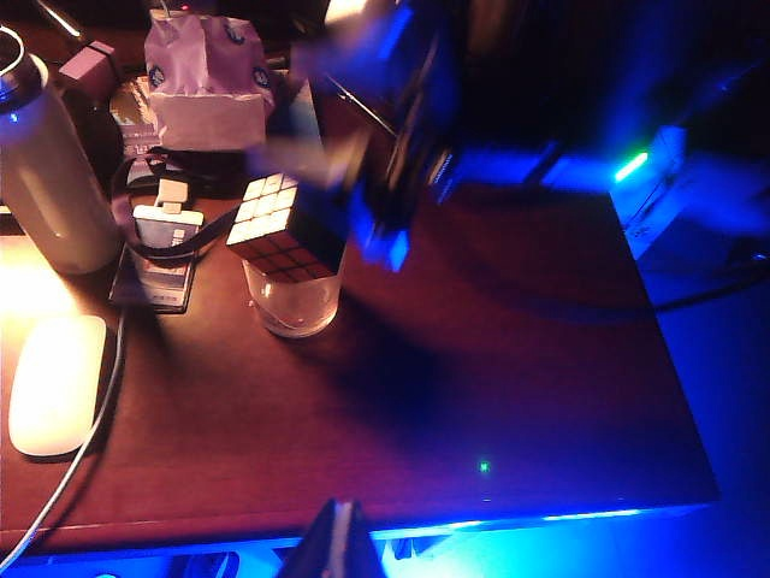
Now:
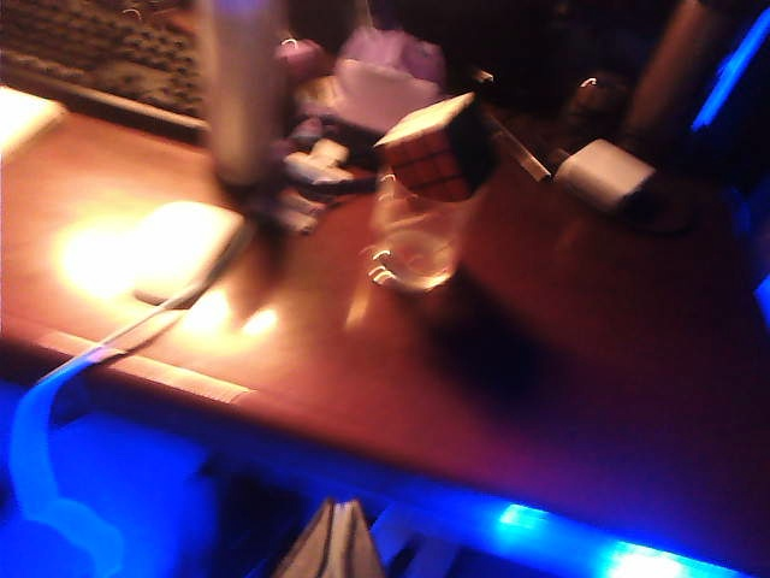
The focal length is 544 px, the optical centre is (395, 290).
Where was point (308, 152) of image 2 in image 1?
[149, 201]
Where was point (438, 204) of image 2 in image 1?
[303, 281]
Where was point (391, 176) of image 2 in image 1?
[248, 263]
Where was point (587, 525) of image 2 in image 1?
[499, 514]
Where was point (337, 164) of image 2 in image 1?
[182, 207]
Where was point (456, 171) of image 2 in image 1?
[312, 259]
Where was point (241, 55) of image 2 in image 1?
[37, 179]
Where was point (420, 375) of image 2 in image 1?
[336, 430]
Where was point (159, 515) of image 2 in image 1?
hidden
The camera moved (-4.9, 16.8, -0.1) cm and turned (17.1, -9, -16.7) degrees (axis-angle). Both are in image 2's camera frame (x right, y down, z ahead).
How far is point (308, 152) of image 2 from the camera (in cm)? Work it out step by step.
Same point in image 1: (149, 201)
Lens distortion: small
Corrected for the turn = (149, 201) rotated by (-17.1, 9, 16.7) degrees = (259, 313)
Disparity in y = 313 - 152 = 161 px
Pixels from centre = 313 - 290 = 23 px
Depth = (focal length * move down - pixels from centre * move ahead) / disparity = (544 * 16.8 - 23 * (-0.1)) / 161 = (9139.2 - (-2.3)) / 161 = 9141.5 / 161 = 56.8 cm
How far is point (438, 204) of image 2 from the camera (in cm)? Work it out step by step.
Same point in image 1: (303, 281)
Lens distortion: small
Corrected for the turn = (303, 281) rotated by (-17.1, 9, 16.7) degrees = (370, 430)
Disparity in y = 430 - 204 = 226 px
Pixels from centre = 430 - 290 = 140 px
Depth = (focal length * move down - pixels from centre * move ahead) / disparity = (544 * 16.8 - 140 * (-0.1)) / 226 = (9139.2 - (-14)) / 226 = 9153.2 / 226 = 40.5 cm
